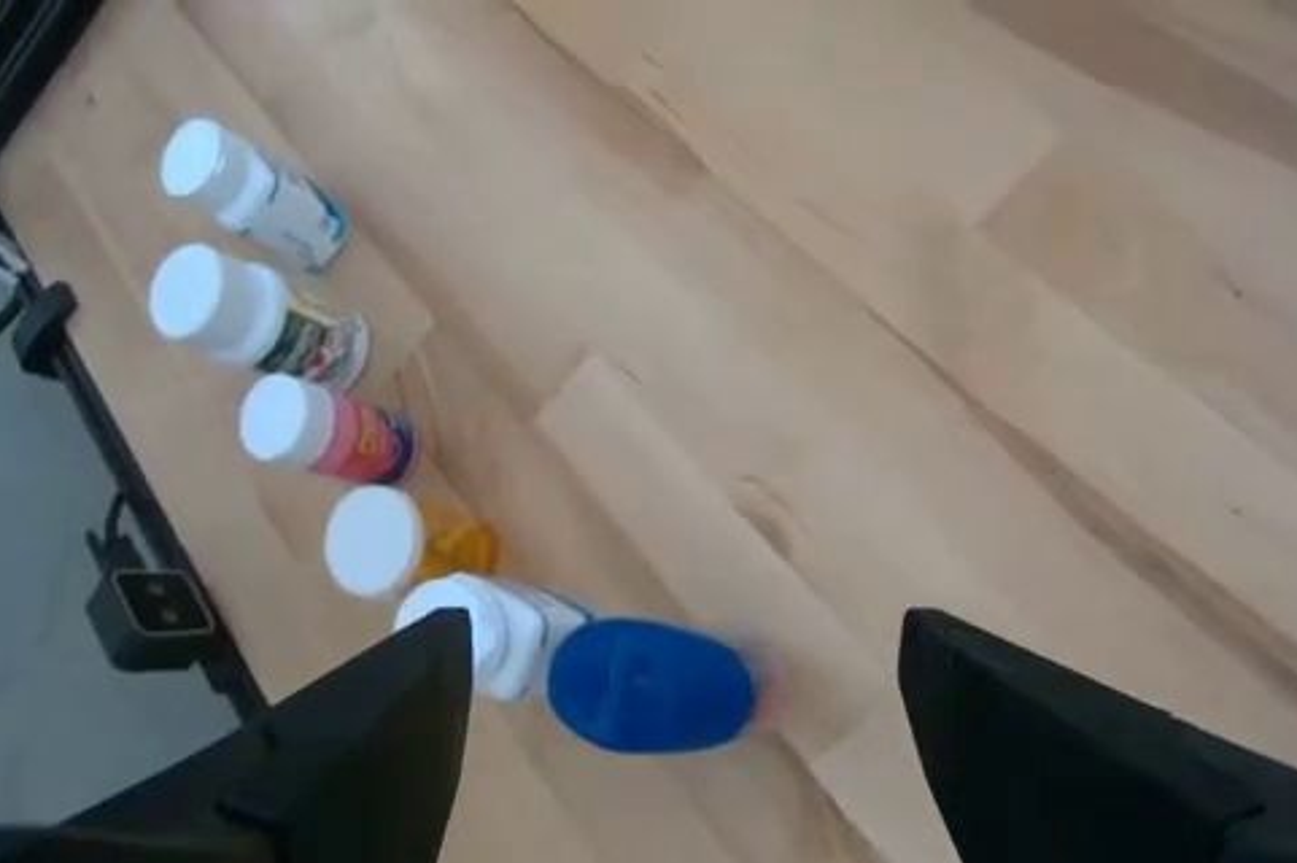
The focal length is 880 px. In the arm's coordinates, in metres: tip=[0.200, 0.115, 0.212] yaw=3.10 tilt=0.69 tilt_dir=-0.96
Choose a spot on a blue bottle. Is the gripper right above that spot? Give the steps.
Blue bottle: pixel (653, 689)
Going straight down, the gripper lands at: (934, 639)
Gap right in the image ≈ -0.070 m
Gap up in the image ≈ -0.015 m
Image right, in the arm's axes = (cos(yaw), sin(yaw)) = (cos(3.10), sin(3.10)) = (-0.999, 0.042)
Image up, in the arm's axes = (-sin(yaw), cos(yaw)) = (-0.042, -0.999)
Move = gap right · image right + gap up · image up = -0.070 · (-0.999, 0.042) + (-0.015) · (-0.042, -0.999) = (0.071, 0.012) m
New position = tip + move = (0.200, 0.115) + (0.071, 0.012) = (0.271, 0.127) m
Distance to move = √(0.071² + 0.012²) = 0.072 m
Lined up (within 0.02 m)? 0.072 ≥ 0.02, so no
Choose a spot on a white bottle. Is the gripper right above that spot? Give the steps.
White bottle: pixel (252, 192)
Going straight down, the gripper lands at: (934, 639)
Gap right in the image ≈ -0.291 m
Gap up in the image ≈ 0.209 m
Image right, in the arm's axes = (cos(yaw), sin(yaw)) = (cos(3.10), sin(3.10)) = (-0.999, 0.042)
Image up, in the arm's axes = (-sin(yaw), cos(yaw)) = (-0.042, -0.999)
Move = gap right · image right + gap up · image up = -0.291 · (-0.999, 0.042) + 0.209 · (-0.042, -0.999) = (0.282, -0.221) m
New position = tip + move = (0.200, 0.115) + (0.282, -0.221) = (0.482, -0.106) m
Distance to move = √(0.282² + (-0.221)²) = 0.358 m
Lined up (within 0.02 m)? 0.358 ≥ 0.02, so no
